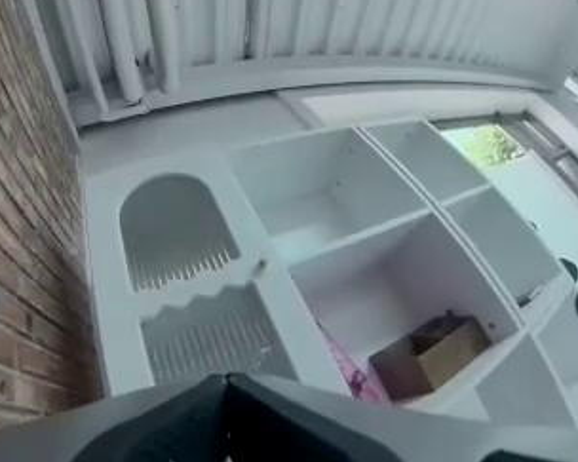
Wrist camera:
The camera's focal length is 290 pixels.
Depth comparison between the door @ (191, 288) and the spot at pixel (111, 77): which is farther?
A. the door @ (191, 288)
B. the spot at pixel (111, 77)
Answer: B
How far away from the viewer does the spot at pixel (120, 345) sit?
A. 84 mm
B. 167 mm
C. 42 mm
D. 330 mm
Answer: D
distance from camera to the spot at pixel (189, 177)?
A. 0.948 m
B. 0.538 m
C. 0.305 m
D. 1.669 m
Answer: B
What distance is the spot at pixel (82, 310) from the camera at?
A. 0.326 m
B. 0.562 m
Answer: B
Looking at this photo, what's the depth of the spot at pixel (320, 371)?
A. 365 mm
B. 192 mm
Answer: A
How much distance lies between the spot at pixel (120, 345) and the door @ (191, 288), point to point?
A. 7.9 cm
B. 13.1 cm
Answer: B
